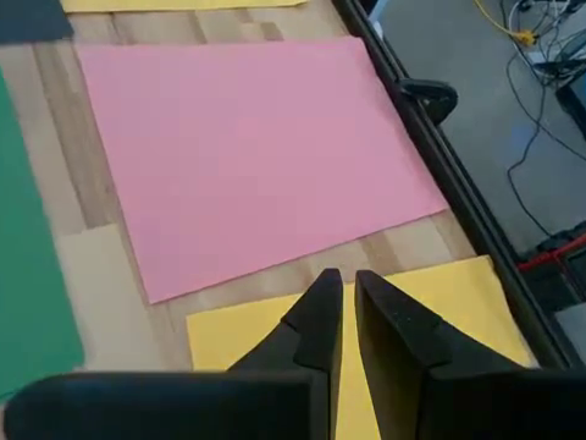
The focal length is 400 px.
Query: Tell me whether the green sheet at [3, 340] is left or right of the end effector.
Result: left
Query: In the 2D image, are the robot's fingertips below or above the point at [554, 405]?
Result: above
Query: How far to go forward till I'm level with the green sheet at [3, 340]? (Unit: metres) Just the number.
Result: 0.101
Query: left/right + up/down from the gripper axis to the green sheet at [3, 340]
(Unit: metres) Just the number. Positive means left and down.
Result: (0.198, 0.095)
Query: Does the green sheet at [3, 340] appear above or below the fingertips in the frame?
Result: below
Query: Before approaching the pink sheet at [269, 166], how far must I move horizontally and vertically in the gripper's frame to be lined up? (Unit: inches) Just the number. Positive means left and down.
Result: (2.0, 1.0)
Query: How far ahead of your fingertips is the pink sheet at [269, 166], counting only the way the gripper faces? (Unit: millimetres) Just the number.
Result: 260
